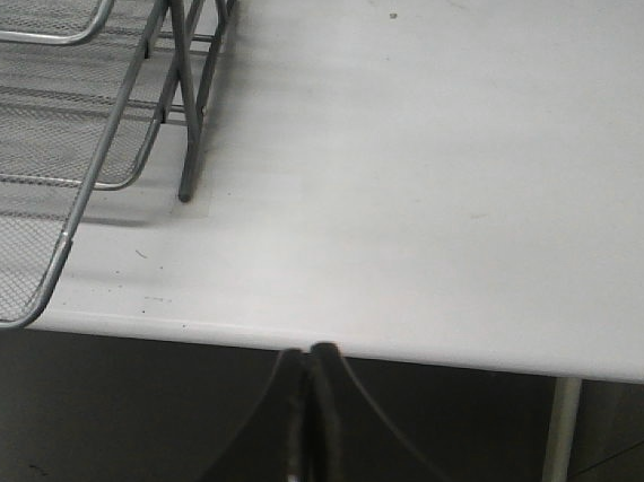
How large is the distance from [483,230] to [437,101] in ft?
0.497

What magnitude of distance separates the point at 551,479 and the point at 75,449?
0.822 m

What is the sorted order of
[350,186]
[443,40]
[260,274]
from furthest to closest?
1. [443,40]
2. [350,186]
3. [260,274]

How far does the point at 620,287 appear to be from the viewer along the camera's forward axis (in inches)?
17.17

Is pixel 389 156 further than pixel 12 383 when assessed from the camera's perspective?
No

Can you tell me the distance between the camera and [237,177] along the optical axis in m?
0.477

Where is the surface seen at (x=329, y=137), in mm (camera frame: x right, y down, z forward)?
(7, -95, 508)

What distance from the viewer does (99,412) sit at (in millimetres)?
1037

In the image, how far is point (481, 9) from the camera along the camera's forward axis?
2.034 feet

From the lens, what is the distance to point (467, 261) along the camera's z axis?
44.2 centimetres

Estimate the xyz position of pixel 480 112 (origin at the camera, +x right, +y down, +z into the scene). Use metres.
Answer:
(0.150, -0.122, 0.533)

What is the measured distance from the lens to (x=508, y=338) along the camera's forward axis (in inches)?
16.06

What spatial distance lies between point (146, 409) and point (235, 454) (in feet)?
3.486

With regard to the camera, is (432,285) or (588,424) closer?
(432,285)

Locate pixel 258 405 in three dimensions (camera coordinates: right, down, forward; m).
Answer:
(-0.010, 0.026, 0.089)

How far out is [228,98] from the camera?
0.529m

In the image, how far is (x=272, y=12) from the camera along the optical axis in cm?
60.3

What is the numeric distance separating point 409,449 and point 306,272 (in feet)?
1.161

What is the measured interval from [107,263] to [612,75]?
0.512 m

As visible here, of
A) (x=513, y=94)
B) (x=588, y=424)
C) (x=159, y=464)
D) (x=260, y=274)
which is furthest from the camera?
(x=159, y=464)

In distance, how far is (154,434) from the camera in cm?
102.6

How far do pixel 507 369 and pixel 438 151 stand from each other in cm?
20.1

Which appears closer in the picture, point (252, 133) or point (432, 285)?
point (432, 285)
